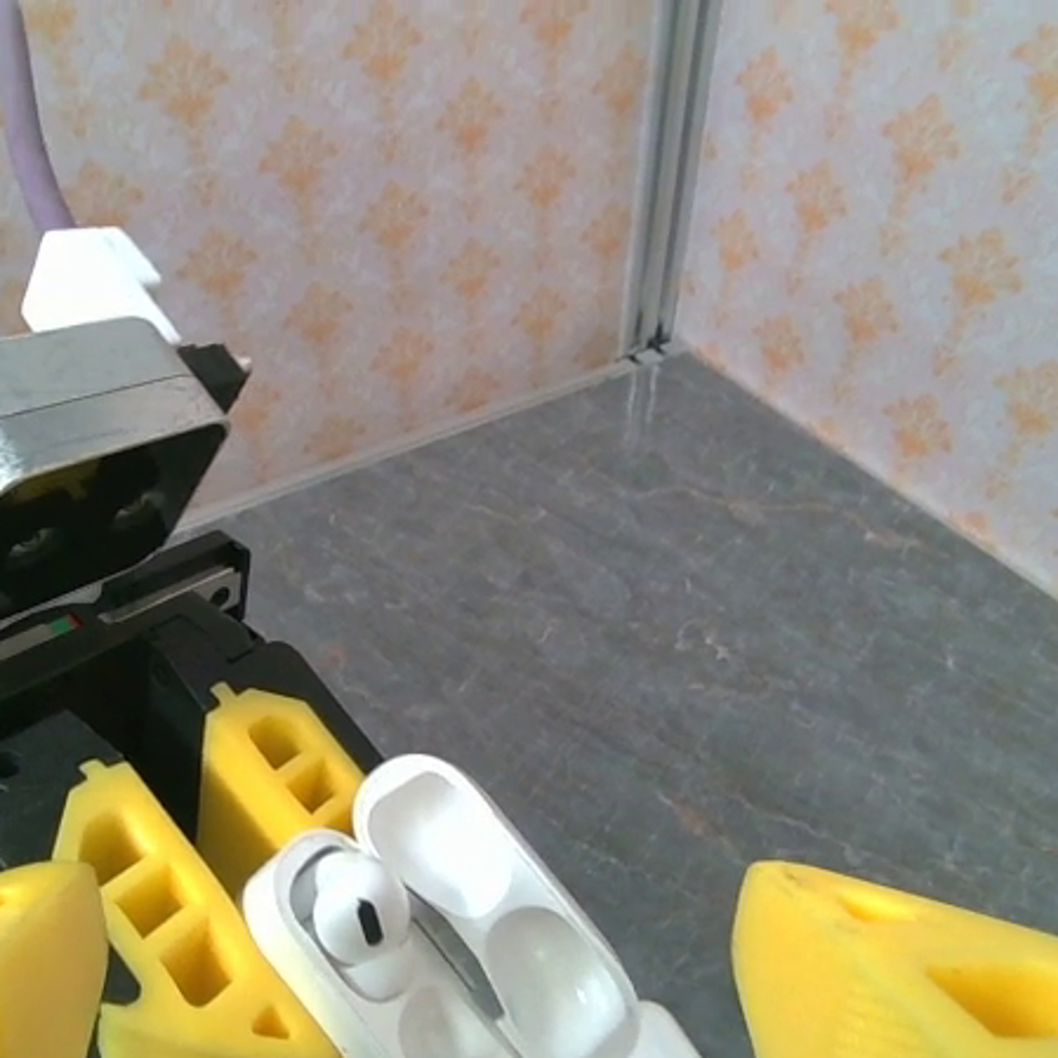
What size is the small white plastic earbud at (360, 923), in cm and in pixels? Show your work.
Real size ≈ 2.0 cm
Opposite edges: (357, 989), (365, 853)
Size in pixels = √((365 - 357)² + (989 - 853)²) = 136 px
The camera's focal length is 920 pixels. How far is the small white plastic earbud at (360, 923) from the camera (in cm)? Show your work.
Depth = focal length · real size / size in pixels = 920 · 2.0 / 136 = 13.5 cm
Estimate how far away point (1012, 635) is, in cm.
57.7
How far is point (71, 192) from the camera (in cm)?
60.1
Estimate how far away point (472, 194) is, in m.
0.74
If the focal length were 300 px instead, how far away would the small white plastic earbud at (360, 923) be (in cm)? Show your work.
Depth = focal length · real size / size in pixels = 300 · 2.0 / 136 = 4.4 cm
